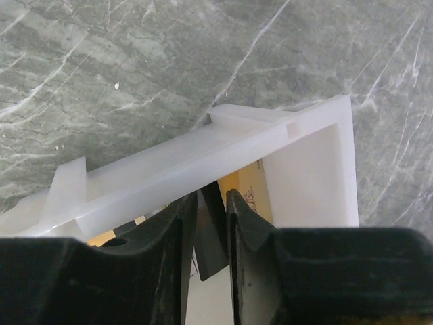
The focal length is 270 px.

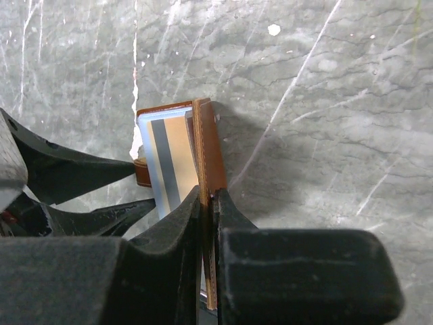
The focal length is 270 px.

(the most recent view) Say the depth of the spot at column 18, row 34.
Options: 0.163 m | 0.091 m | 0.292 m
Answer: 0.292 m
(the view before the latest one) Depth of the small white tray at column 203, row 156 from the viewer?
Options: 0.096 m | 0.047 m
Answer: 0.096 m
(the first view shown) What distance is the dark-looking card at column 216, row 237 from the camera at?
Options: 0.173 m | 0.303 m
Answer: 0.173 m
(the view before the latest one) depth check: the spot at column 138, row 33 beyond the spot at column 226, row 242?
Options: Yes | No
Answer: No
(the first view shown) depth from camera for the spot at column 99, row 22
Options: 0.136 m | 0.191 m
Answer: 0.136 m
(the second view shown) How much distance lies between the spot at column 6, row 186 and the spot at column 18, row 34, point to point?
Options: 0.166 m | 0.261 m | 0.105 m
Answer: 0.261 m
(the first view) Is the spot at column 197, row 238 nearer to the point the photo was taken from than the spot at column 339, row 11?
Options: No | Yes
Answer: Yes
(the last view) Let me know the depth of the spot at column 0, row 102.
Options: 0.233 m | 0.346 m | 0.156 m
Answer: 0.346 m
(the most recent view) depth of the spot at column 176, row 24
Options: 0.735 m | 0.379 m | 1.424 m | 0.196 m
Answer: 0.196 m
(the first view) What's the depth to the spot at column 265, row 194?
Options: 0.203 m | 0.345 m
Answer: 0.203 m
